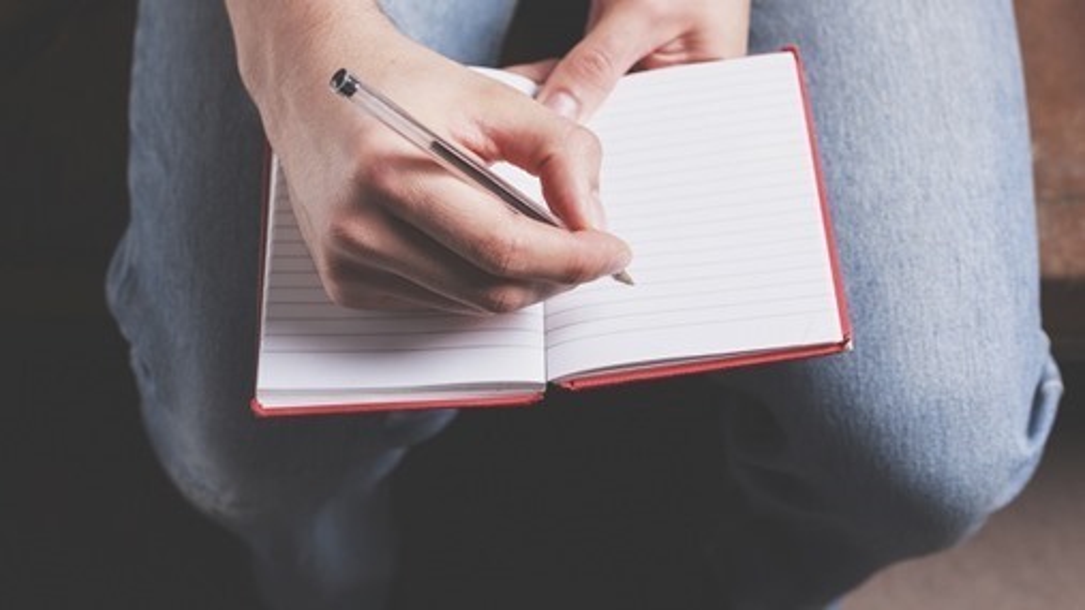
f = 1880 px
The pen at pixel (444, 150): how wide, in inches? 0.4 inches wide.
Quick one: depth of the pen at pixel (444, 150), in inches? 28.9 inches or so.
Tell me how far into the scene the open notebook at pixel (685, 266) sits, measured from the camera. [inches] About 32.0 inches.
